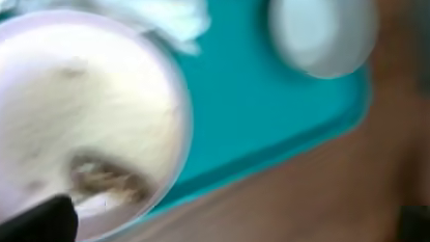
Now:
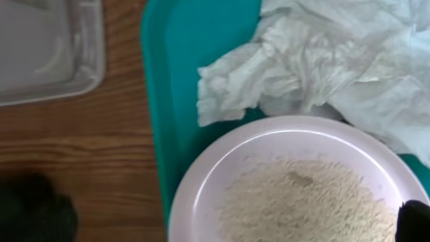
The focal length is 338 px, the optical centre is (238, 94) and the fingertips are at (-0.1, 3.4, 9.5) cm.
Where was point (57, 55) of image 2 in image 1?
out of view
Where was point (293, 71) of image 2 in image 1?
out of view
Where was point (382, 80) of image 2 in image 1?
out of view
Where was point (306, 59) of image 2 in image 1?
out of view
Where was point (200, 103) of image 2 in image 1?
out of view
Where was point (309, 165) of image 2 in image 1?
[79, 59]
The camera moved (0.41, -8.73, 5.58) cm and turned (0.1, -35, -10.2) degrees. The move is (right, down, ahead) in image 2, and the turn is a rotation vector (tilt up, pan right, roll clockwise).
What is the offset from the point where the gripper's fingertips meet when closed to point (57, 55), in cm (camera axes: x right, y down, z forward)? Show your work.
Match in image 1: out of view, so can't triangulate
Estimated depth ≈ 26.3 cm
Right of the camera = (x − centre x) × depth ÷ focal length = (57 − 238) × 26.3 ÷ 338 = -14.1 cm
Down from the camera = (y − centre y) × depth ÷ focal length = (55 − 94) × 26.3 ÷ 338 = -3.0 cm
Offset = (right, down, depth) − fingertips = (-14.1, -3.0, 26.3) − (-0.1, 3.4, 9.5) = (-14.0, -6.4, 16.8) cm
Is that point where the fingertips would close? no
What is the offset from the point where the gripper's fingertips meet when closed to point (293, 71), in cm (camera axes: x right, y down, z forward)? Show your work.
Match in image 1: out of view, so can't triangulate
Estimated depth ≈ 22.5 cm
Right of the camera = (x − centre x) × depth ÷ focal length = (293 − 238) × 22.5 ÷ 338 = 3.7 cm
Down from the camera = (y − centre y) × depth ÷ focal length = (71 − 94) × 22.5 ÷ 338 = -1.5 cm
Offset = (right, down, depth) − fingertips = (3.7, -1.5, 22.5) − (-0.1, 3.4, 9.5) = (3.8, -4.9, 13.0) cm
Is that point where the fingertips would close? no
